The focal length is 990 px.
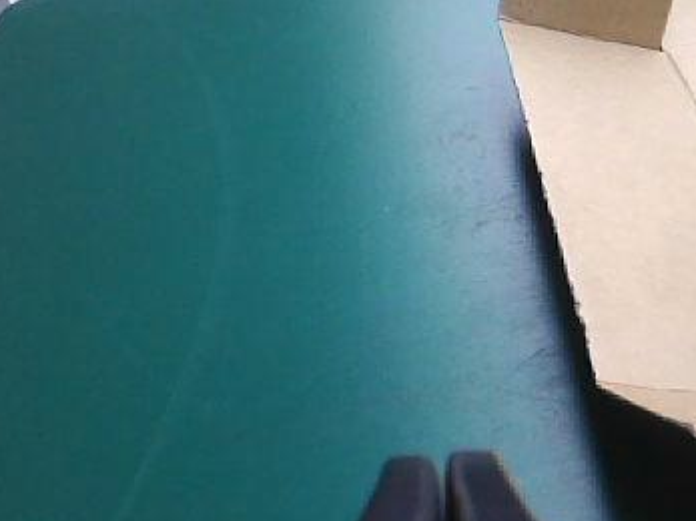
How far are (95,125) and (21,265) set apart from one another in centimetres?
12.6

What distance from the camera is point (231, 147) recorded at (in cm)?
54.4

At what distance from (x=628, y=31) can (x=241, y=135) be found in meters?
0.223

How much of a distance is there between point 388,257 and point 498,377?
0.303ft

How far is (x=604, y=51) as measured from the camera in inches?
21.34

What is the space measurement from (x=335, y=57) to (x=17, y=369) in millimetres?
282

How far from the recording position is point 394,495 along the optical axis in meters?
0.103

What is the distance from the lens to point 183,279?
458 millimetres

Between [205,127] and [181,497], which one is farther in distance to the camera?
[205,127]

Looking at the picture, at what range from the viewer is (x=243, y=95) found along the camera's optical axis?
0.588 m

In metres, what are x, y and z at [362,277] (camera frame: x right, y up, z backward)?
(0.006, -0.008, -0.442)

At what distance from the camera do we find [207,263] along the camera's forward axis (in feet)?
1.525

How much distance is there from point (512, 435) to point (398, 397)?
0.048 m

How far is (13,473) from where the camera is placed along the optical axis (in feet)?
1.246

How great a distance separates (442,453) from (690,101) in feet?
0.879

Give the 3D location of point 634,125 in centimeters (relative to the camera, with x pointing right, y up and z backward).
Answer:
(14.2, 6.7, -48.2)

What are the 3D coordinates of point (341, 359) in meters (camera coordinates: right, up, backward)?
(-0.002, -0.040, -0.403)

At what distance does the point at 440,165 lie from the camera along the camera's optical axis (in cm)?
50.4

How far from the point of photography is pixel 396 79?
58.1 centimetres

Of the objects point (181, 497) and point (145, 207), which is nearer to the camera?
point (181, 497)
